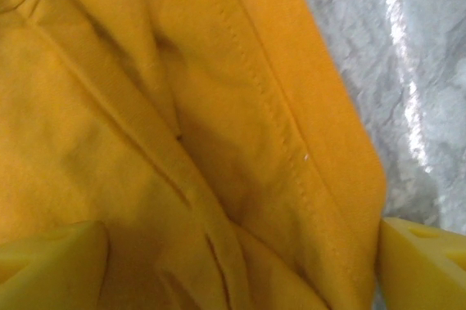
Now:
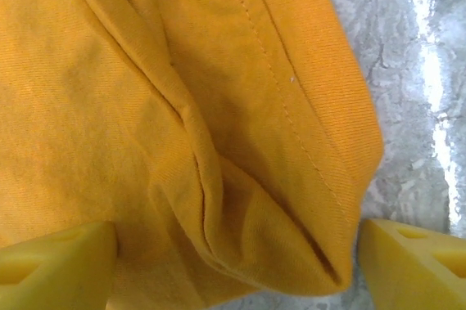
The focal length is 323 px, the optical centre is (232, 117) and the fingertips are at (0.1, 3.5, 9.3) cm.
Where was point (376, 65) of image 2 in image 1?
[397, 106]
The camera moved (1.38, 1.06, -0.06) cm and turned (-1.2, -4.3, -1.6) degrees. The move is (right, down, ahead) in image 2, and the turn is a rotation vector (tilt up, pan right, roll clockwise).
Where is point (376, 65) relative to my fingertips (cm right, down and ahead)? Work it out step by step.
In image 1: (397, 106)
Lens distortion: small
Without the rotation = (397, 106) rotated by (1.2, 4.3, 1.6) degrees = (429, 104)
Disparity in x = 429 - 376 = 53 px
Pixels from centre = 429 - 232 = 197 px
Depth = (focal length × move right - pixels from centre × move ahead) / disparity = (323 × 1.38 - 197 × (-0.06)) / 53 = (445.74 - (-11.82)) / 53 = 457.56 / 53 = 8.6 cm
Right of the camera = (x - centre x) × depth / focal length = (376 - 232) × 8.6 / 323 = 3.8 cm
Down from the camera = (y - centre y) × depth / focal length = (65 - 117) × 8.6 / 323 = -1.4 cm
From the fingertips = (right, down, depth) - fingertips = (3.8, -1.4, 8.6) - (0.1, 3.5, 9.3) = (3.7, -4.9, -0.7) cm
Would the fingertips close on that exact spot? no
